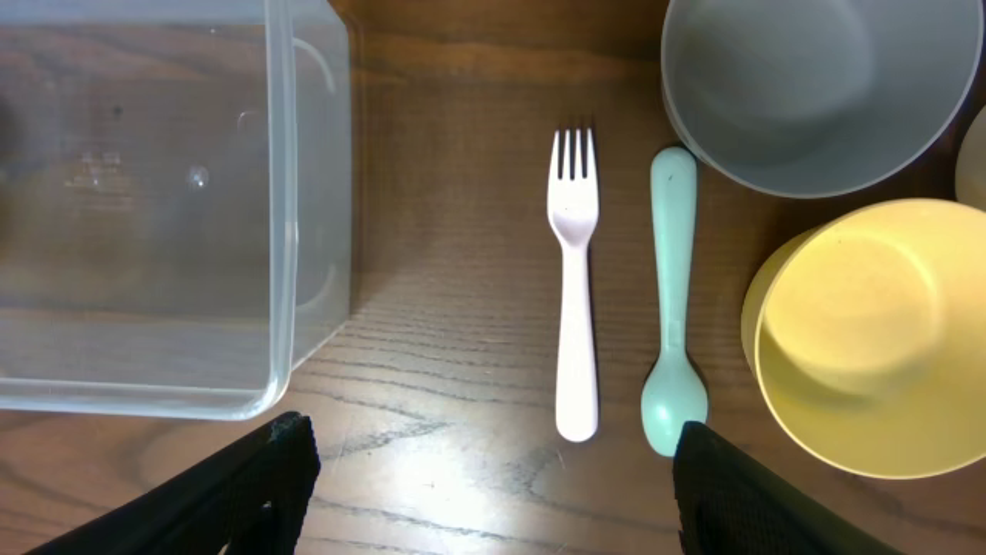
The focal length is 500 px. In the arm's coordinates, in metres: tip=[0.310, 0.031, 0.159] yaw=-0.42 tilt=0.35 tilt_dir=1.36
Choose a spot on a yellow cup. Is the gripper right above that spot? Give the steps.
Yellow cup: at (865, 306)
Spot straight below the gripper: (513, 313)
Gap right in the picture ≈ 0.177 m
Gap up in the picture ≈ 0.008 m
Picture right, in the arm's axes = (cos(yaw), sin(yaw)) = (cos(-0.42), sin(-0.42)) = (0.913, -0.408)
Picture up, in the arm's axes = (-sin(yaw), cos(yaw)) = (0.408, 0.913)
Move = gap right × picture right + gap up × picture up = 0.177 × (0.913, -0.408) + 0.008 × (0.408, 0.913) = (0.165, -0.065) m
Goal = tip + move = (0.310, 0.031) + (0.165, -0.065) = (0.475, -0.034) m
Distance to move = √(0.165² + (-0.065)²) = 0.177 m
Lined up (within 0.02 m)? 0.177 ≥ 0.02, so no
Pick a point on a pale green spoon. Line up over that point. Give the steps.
Pale green spoon: at (672, 400)
Spot straight below the gripper: (513, 313)
Gap right in the picture ≈ 0.084 m
Gap up in the picture ≈ -0.044 m
Picture right, in the arm's axes = (cos(yaw), sin(yaw)) = (cos(-0.42), sin(-0.42)) = (0.913, -0.408)
Picture up, in the arm's axes = (-sin(yaw), cos(yaw)) = (0.408, 0.913)
Move = gap right × picture right + gap up × picture up = 0.084 × (0.913, -0.408) + (-0.044) × (0.408, 0.913) = (0.059, -0.074) m
Goal = tip + move = (0.310, 0.031) + (0.059, -0.074) = (0.369, -0.043) m
Distance to move = √(0.059² + (-0.074)²) = 0.095 m
Lined up before the move (within 0.02 m)? 0.095 ≥ 0.02, so no
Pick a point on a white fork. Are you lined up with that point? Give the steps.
White fork: at (573, 190)
Spot straight below the gripper: (513, 313)
Gap right in the picture ≈ 0.030 m
Gap up in the picture ≈ 0.065 m
Picture right, in the arm's axes = (cos(yaw), sin(yaw)) = (cos(-0.42), sin(-0.42)) = (0.913, -0.408)
Picture up, in the arm's axes = (-sin(yaw), cos(yaw)) = (0.408, 0.913)
Move = gap right × picture right + gap up × picture up = 0.030 × (0.913, -0.408) + 0.065 × (0.408, 0.913) = (0.054, 0.047) m
Goal = tip + move = (0.310, 0.031) + (0.054, 0.047) = (0.364, 0.078) m
Distance to move = √(0.054² + 0.047²) = 0.072 m
Lined up (within 0.02 m)? 0.072 ≥ 0.02, so no
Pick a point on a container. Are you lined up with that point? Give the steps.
Container: at (176, 161)
Spot straight below the gripper: (513, 313)
Gap right in the picture ≈ -0.185 m
Gap up in the picture ≈ 0.080 m
Picture right, in the arm's axes = (cos(yaw), sin(yaw)) = (cos(-0.42), sin(-0.42)) = (0.913, -0.408)
Picture up, in the arm's axes = (-sin(yaw), cos(yaw)) = (0.408, 0.913)
Move = gap right × picture right + gap up × picture up = -0.185 × (0.913, -0.408) + 0.080 × (0.408, 0.913) = (-0.136, 0.149) m
Goal = tip + move = (0.310, 0.031) + (-0.136, 0.149) = (0.174, 0.180) m
Distance to move = √((-0.136)² + 0.149²) = 0.202 m
Lined up (within 0.02 m)? 0.202 ≥ 0.02, so no
